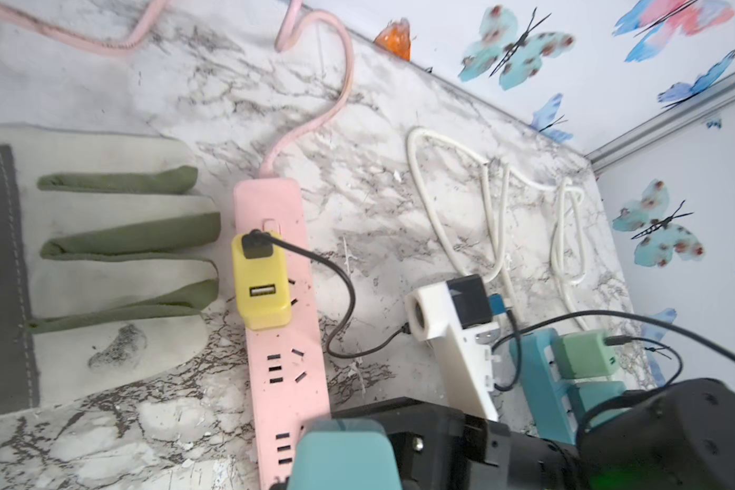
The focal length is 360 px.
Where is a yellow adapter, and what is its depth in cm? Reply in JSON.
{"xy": [260, 258], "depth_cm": 17.9}
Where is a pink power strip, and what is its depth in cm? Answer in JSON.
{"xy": [284, 350], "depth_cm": 20.9}
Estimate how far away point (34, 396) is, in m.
0.17
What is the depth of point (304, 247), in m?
0.23
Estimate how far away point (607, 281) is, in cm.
57.7
